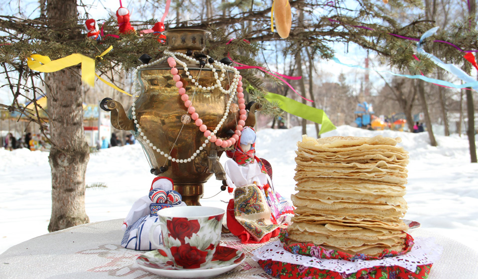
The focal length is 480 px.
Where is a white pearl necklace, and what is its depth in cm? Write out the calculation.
Pixel: (216, 85)
Endpoints: (139, 132), (230, 66)
Size in pixels = sqrt((230 - 139)^2 + (132 - 66)^2) = 112 px
Actual size ≈ 21.3 cm
Depth = focal length * actual size / size in pixels = 480 * 21.3 / 112 = 91.3 cm
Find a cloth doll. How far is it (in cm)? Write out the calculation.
Pixel: (253, 194)
Endpoints: (244, 127), (263, 241)
Size in pixels = sqrt((263 - 244)^2 + (241 - 127)^2) = 116 px
Actual size ≈ 21.4 cm
Depth = focal length * actual size / size in pixels = 480 * 21.4 / 116 = 88.6 cm
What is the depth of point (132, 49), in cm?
99.0
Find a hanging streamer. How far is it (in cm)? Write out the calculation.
Pixel: (70, 62)
Endpoints: (27, 59), (130, 94)
Size in pixels = sqrt((130 - 27)^2 + (94 - 59)^2) = 109 px
Actual size ≈ 18.6 cm
Depth = focal length * actual size / size in pixels = 480 * 18.6 / 109 = 81.9 cm
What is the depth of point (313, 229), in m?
0.690
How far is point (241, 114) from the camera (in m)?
0.929
